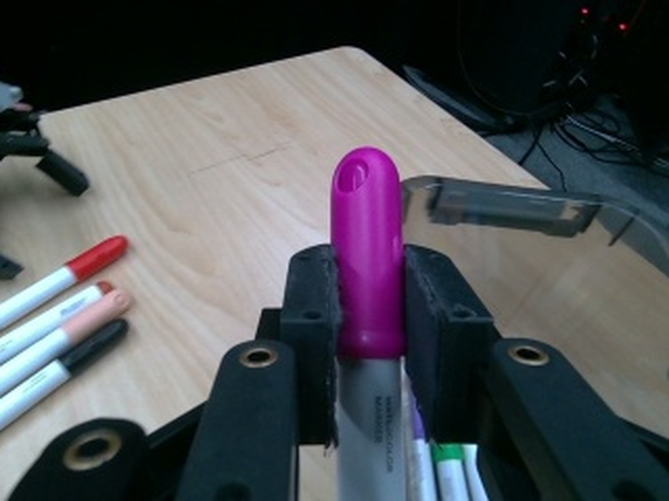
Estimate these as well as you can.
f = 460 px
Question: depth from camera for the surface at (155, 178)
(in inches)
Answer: ~16 in

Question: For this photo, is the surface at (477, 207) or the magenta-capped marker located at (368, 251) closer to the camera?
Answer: The magenta-capped marker located at (368, 251)

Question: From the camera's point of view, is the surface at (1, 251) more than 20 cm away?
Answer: Yes

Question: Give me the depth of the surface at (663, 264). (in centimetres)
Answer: ~24 cm

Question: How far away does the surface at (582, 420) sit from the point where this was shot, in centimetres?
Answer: ~6 cm

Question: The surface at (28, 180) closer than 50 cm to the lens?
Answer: Yes

